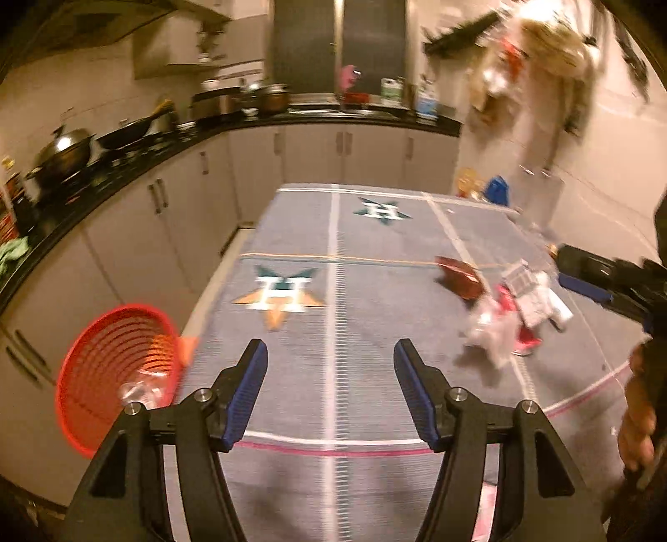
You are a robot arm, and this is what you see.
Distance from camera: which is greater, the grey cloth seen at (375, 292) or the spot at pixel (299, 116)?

spot at pixel (299, 116)

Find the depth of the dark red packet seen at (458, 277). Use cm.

29.4

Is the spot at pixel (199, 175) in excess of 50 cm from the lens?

yes

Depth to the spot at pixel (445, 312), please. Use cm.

28.1

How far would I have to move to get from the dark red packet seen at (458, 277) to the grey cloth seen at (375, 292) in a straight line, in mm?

109

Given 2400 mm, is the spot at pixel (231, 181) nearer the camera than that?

yes

